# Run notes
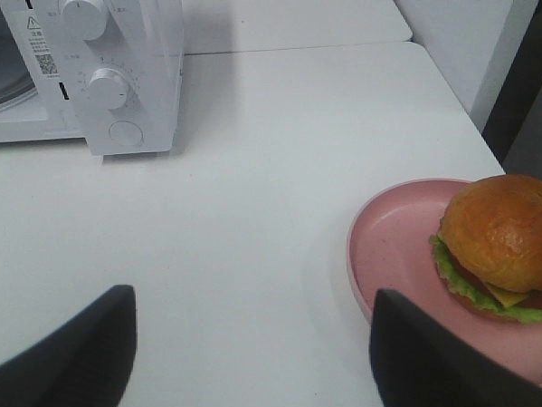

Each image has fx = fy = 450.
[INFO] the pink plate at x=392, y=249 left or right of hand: Right.
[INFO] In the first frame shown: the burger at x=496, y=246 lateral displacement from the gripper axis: Right: 181 millimeters.
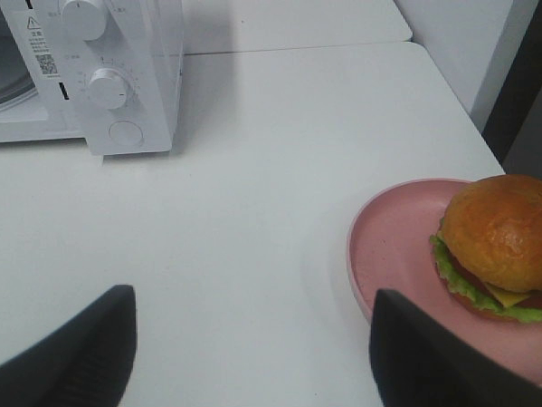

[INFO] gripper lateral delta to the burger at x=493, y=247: Right: 179 millimeters.
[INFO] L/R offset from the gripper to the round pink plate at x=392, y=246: Right: 133 millimeters.
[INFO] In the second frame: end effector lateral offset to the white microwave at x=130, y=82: Left: 116 millimeters.
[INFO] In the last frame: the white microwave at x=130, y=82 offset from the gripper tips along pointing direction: 362 millimeters.
